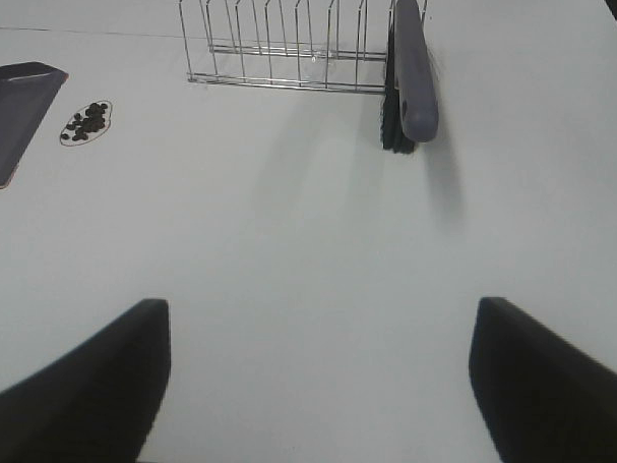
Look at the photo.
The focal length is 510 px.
How far ahead, along the approach direction, is the brush at <411, 71> from the gripper fingers?
Answer: Approximately 13.5 in.
Work out how far left or right the brush at <411, 71> is from the claw.
Answer: Right 3.3 in.
Figure out if the end effector must move up or down in its own image frame to point at the brush at <411, 71>.
Answer: Up.
